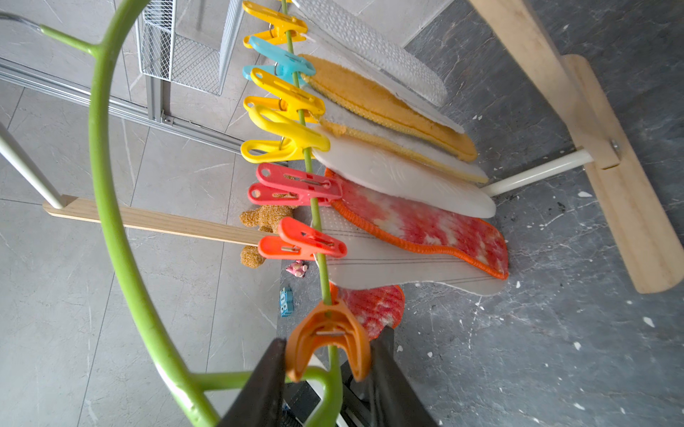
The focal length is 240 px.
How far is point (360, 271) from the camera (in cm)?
14.6
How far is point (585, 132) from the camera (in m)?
0.17
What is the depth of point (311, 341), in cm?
9.2
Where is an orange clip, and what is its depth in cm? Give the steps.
Pixel: (331, 326)
Endpoints: (287, 341), (368, 340)
Size in the image = √((368 - 287)² + (341 - 340)²) = 81 px
Physical size ≈ 3.0 cm
Depth = focal length · physical size / size in the image = 240 · 3.0 / 81 = 8.9 cm
